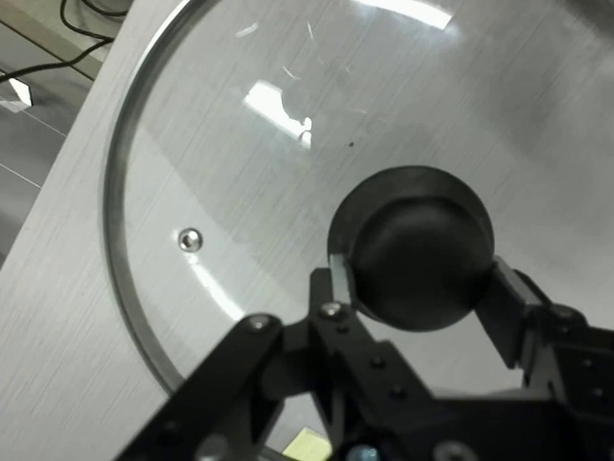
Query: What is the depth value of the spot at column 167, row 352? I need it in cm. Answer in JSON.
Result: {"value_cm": 23.2}
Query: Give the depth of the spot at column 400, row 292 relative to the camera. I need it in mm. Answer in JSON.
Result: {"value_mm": 154}
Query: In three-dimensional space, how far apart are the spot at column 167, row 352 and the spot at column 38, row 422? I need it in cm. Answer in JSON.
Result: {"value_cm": 30.1}
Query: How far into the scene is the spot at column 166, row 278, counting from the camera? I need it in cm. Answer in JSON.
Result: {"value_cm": 39.4}
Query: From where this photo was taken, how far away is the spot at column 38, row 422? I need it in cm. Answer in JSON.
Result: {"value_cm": 44.3}
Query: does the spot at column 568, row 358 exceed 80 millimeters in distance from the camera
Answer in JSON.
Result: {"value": true}
